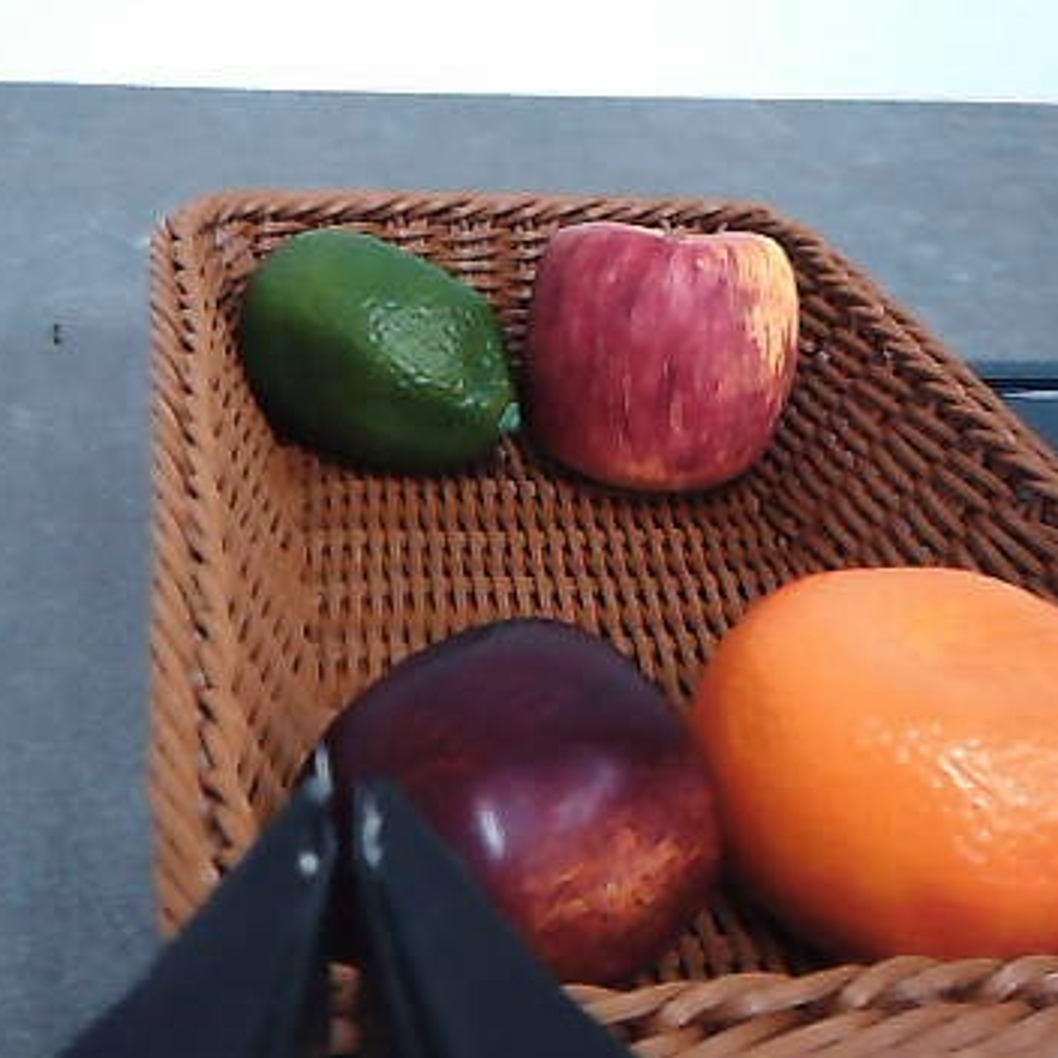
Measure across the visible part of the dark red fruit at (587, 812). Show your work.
True size ≈ 5.7 cm
Endpoints: (419, 656), (692, 910)
Apparent size = √((692 - 419)² + (910 - 656)²) = 373 px
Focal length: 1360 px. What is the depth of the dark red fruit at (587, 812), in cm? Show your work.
Distance from the camera = focal length × true size / apparent size = 1360 × 5.7 / 373 = 20.8 cm
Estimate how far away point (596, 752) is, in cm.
20.6
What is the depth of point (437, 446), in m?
0.36
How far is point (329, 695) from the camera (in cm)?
29.9
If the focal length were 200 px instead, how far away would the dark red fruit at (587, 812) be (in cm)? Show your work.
Distance from the camera = focal length × true size / apparent size = 200 × 5.7 / 373 = 3.1 cm
